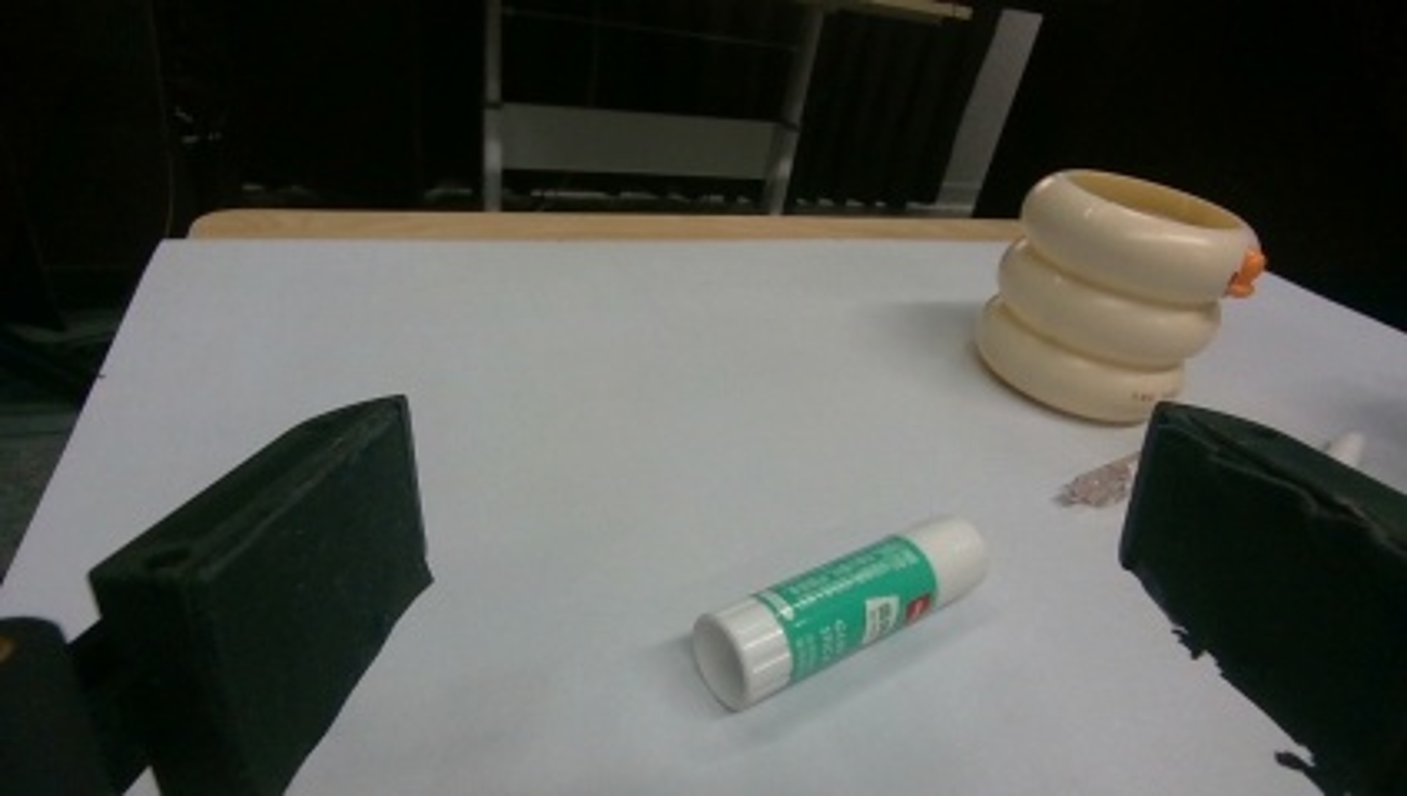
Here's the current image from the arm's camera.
Input: Which is further into the scene, the holder at 1119,290 or the glue stick at 841,608?
Output: The holder
Input: Estimate how far the glue stick at 841,608 lies from the holder at 1119,290 in the physical scene.
Output: 21.8 cm
Input: How far should the jaws open to grab the glue stick at 841,608?
Output: 2.4 cm
